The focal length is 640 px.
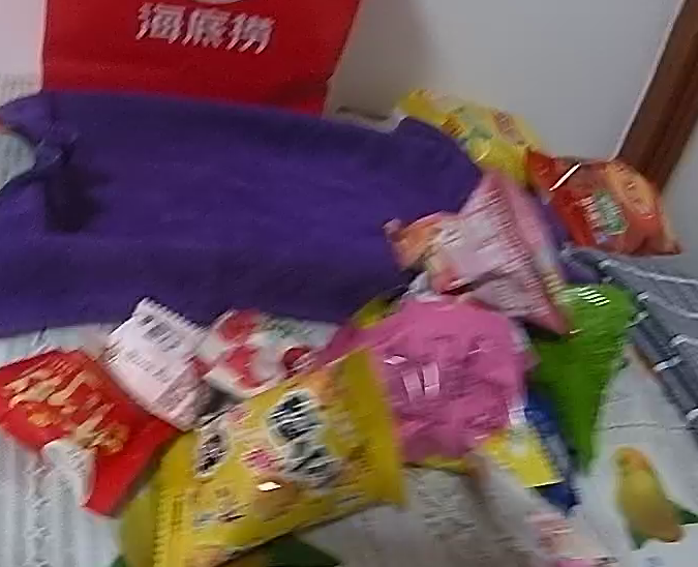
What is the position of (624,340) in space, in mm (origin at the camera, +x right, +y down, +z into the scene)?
(133, 19, 284)

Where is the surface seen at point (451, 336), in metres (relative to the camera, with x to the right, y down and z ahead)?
(0.041, 0.020, 0.252)

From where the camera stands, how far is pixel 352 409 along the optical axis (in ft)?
0.647

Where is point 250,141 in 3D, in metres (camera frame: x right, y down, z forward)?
(-0.067, -0.106, 0.458)

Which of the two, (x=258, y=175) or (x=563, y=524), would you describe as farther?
(x=258, y=175)

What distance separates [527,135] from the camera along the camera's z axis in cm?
65.3

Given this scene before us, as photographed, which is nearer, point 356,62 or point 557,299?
point 557,299

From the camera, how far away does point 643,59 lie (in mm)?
731

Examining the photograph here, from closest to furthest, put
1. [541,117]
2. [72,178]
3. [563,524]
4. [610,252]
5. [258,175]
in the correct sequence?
1. [563,524]
2. [72,178]
3. [258,175]
4. [610,252]
5. [541,117]

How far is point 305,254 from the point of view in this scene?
30.2 centimetres

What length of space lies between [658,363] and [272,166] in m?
0.308

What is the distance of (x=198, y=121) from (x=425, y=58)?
1.024 feet

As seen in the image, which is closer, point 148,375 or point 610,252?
point 148,375

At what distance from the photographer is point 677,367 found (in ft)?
1.361

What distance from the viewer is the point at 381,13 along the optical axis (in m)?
0.605

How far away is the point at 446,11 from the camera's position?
2.049 feet

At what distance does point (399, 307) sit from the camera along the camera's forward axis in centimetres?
27.3

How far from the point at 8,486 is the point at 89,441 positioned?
0.033 m

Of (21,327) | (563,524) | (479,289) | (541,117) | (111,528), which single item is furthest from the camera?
(541,117)

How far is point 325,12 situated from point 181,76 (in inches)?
4.73

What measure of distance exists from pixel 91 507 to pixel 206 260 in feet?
0.412

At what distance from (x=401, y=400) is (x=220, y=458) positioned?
0.249 feet

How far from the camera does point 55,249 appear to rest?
0.246 meters
